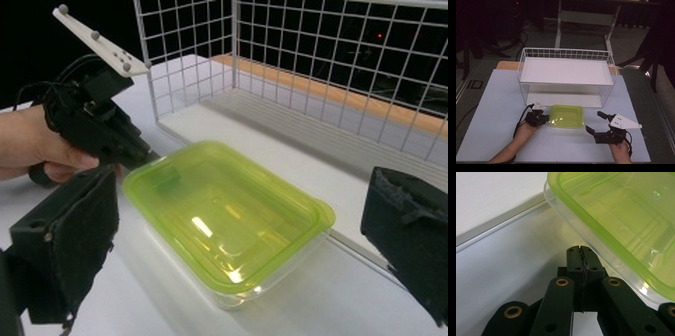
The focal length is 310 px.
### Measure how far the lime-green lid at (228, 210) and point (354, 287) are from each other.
Taking depth into account, the lime-green lid at (228, 210) and point (354, 287) are 11.9 centimetres apart.

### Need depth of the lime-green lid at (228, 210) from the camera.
The camera's distance to the lime-green lid at (228, 210) comes out to 28.4 centimetres.

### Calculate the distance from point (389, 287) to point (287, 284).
Going straight from point (389, 287) to point (287, 284) covers 7.7 centimetres.

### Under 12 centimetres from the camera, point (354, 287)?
No

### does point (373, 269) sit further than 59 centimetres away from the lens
No

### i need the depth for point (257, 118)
Point (257, 118) has a depth from the camera of 42.0 centimetres.

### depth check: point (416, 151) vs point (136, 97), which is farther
Comparing point (136, 97) and point (416, 151), the more distant object is point (136, 97).

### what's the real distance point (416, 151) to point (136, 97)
The segment joining point (416, 151) and point (136, 97) has a length of 41.5 centimetres.

